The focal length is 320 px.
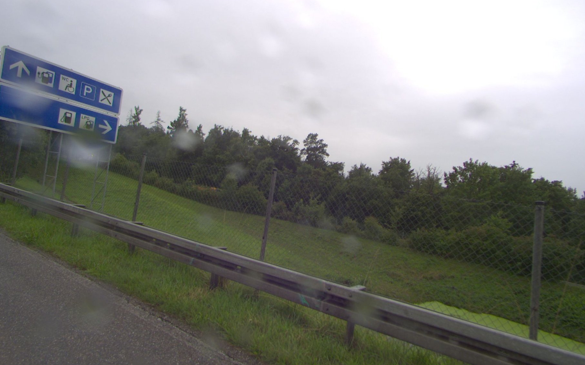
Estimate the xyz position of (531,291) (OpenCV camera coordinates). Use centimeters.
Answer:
(2214, 977, 2945)

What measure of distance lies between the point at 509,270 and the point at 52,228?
38275mm

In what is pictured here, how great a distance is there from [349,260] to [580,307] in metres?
20.6

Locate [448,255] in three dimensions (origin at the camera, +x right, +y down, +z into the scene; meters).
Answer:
(17.72, 8.00, 36.06)

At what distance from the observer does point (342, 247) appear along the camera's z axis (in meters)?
40.3

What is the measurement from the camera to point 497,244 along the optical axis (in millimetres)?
33626

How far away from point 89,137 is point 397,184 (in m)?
60.9

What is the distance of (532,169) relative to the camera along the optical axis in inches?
2361

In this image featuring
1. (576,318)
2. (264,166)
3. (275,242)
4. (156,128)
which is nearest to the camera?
(156,128)

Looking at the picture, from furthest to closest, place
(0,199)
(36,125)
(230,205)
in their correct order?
(230,205) → (36,125) → (0,199)

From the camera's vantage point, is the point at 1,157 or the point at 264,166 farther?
the point at 264,166

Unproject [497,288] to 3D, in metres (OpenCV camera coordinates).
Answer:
(19.66, 9.81, 30.36)

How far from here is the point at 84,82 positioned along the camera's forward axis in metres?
13.9

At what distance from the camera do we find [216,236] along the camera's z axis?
38.0 metres

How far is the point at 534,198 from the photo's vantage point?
4630 centimetres

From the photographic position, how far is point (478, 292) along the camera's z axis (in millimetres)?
30452

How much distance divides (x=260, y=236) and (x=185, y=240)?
33.9 feet

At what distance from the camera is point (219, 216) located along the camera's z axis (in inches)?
2002

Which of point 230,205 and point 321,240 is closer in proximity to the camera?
point 321,240

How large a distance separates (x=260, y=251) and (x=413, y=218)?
112ft

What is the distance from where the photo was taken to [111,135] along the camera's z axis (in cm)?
1503

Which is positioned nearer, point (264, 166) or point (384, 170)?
point (384, 170)

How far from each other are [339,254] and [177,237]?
762 inches
